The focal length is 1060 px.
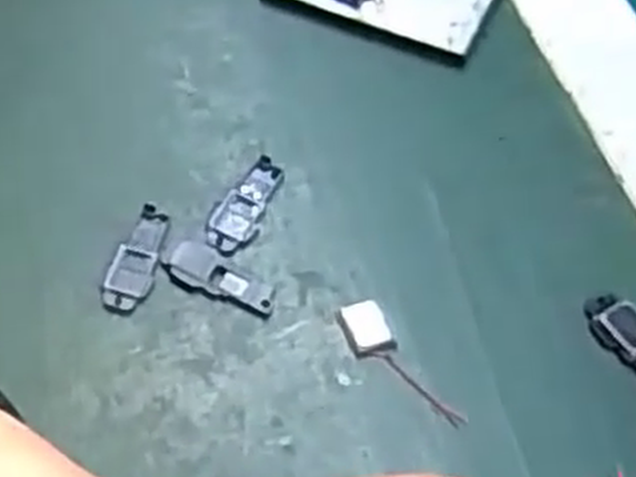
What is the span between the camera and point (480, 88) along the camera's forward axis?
0.400 metres

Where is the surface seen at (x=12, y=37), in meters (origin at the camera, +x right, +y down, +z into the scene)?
(-0.116, -0.077, 0.393)

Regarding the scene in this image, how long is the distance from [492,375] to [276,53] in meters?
0.144

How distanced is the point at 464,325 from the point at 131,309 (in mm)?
107

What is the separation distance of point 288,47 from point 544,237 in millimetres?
116

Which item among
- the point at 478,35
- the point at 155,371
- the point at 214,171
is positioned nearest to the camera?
the point at 155,371

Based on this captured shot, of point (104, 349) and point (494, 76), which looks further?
point (494, 76)

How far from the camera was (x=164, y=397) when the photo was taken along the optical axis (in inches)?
12.89

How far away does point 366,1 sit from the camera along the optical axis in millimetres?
410

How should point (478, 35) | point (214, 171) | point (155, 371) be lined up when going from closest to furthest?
1. point (155, 371)
2. point (214, 171)
3. point (478, 35)

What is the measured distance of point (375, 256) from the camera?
1.184 ft

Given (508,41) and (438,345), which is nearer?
(438,345)

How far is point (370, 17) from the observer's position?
40.9 cm

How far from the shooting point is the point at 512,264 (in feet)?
1.190

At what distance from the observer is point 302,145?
0.381 m

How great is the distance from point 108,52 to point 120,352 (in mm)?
123

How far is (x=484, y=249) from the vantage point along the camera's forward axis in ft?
1.199

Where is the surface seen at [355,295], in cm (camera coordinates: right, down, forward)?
(1.1, 1.9, 35.4)

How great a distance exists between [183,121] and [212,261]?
0.059 metres

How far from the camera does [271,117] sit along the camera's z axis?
0.386 metres

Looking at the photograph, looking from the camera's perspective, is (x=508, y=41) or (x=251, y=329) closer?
(x=251, y=329)

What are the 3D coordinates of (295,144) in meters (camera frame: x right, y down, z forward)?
(-0.009, -0.033, 0.381)

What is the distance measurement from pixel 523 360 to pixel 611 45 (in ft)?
0.434
